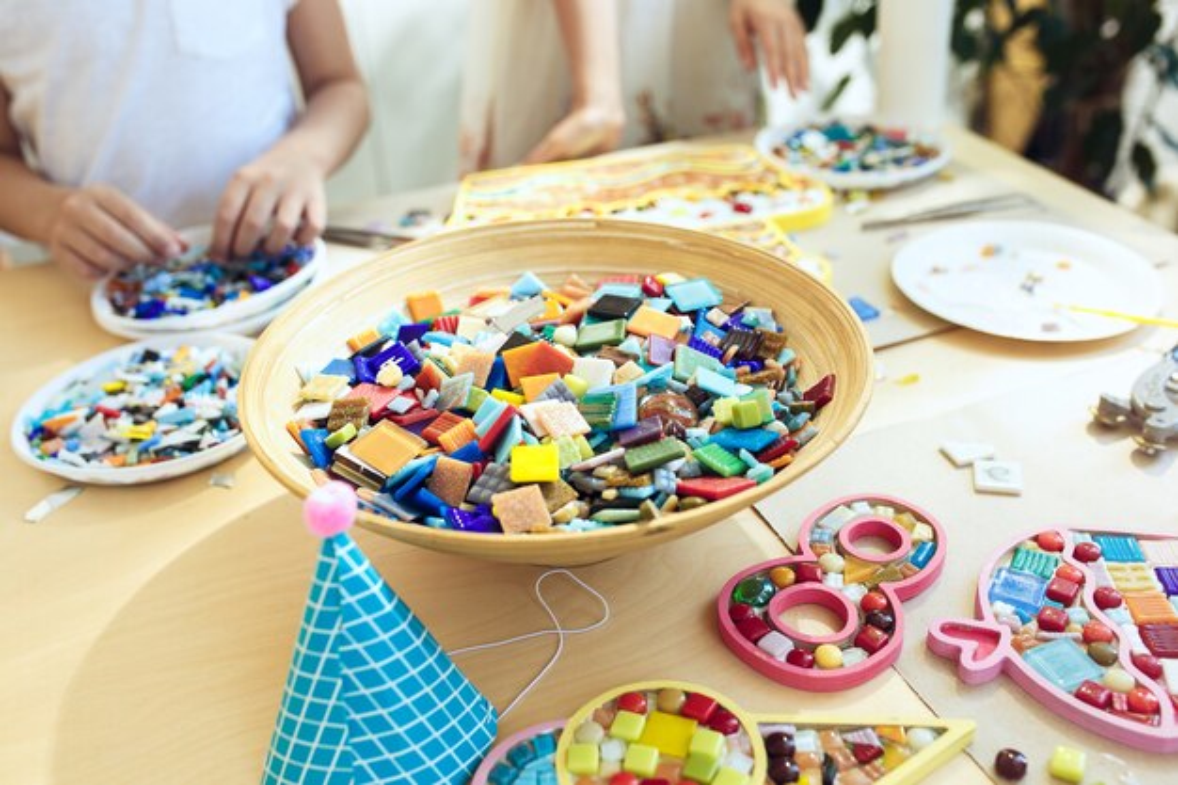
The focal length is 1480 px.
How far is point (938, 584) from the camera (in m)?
0.65
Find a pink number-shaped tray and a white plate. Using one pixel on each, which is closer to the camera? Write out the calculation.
Pink number-shaped tray: at (836, 592), depth ≈ 64.4 cm
White plate: at (1026, 279), depth ≈ 86.7 cm
Compare the depths: 64.4 < 86.7
Answer: pink number-shaped tray
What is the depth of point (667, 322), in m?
0.74
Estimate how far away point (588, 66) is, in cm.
109.3
